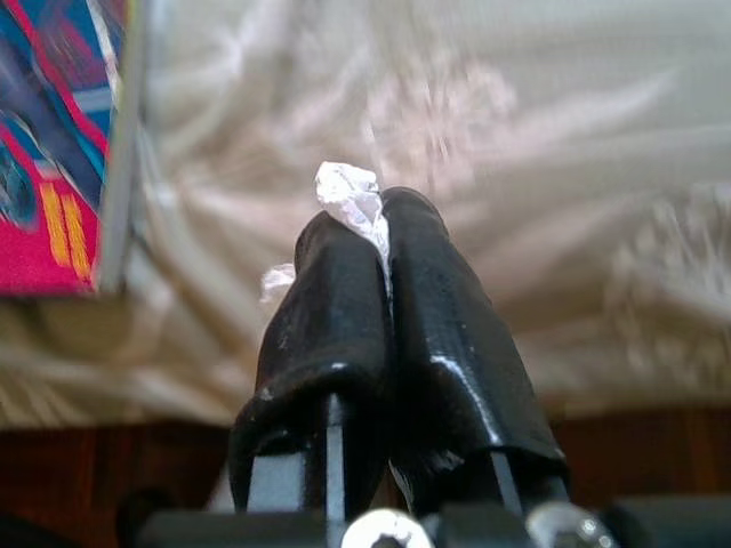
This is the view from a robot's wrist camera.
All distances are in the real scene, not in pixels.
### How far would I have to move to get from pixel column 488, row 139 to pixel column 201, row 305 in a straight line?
Roughly 12.5 cm.

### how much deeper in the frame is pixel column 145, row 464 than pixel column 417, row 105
Roughly 65.6 cm.

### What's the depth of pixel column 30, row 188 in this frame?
Roughly 17.1 cm.

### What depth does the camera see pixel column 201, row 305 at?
Roughly 17.7 cm.

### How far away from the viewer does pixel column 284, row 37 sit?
Roughly 18.5 cm.

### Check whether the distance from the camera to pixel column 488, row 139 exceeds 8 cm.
Yep.

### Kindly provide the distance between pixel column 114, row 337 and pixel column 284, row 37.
Roughly 13.7 cm.

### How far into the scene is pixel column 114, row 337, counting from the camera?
Roughly 18.0 cm.

